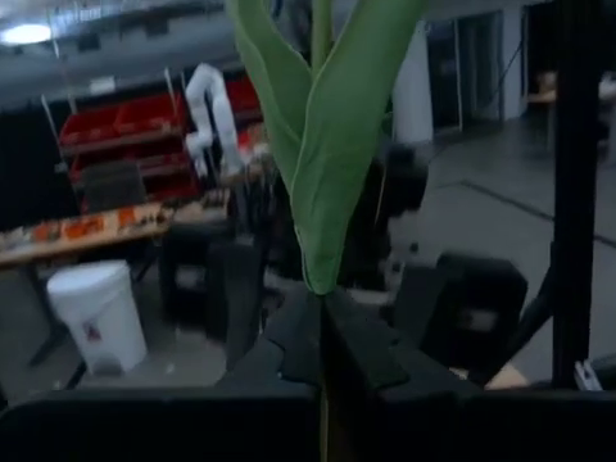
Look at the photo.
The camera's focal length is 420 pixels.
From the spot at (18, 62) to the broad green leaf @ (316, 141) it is 488.6 cm.
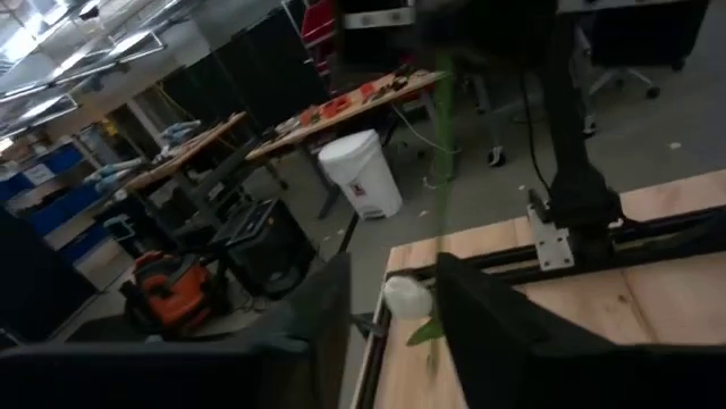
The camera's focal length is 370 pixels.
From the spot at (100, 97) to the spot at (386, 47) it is 564.8 cm.
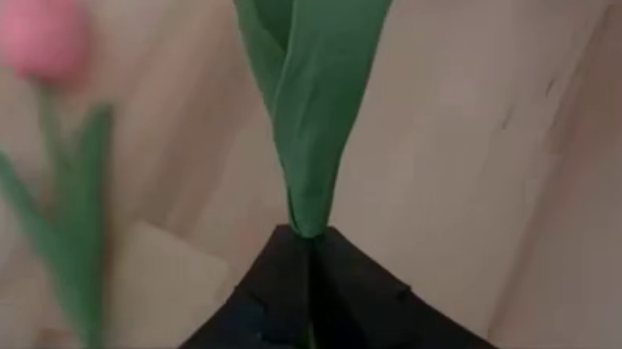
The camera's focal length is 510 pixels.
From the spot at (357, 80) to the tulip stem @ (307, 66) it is 1.0 cm.
